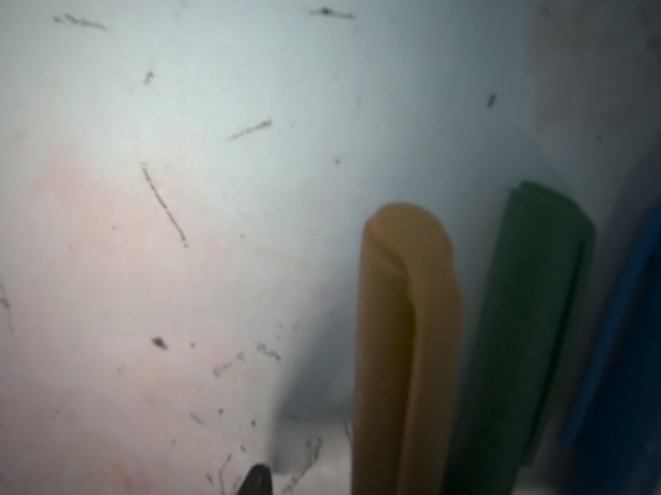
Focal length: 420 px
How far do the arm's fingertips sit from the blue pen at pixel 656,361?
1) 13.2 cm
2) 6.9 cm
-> 2
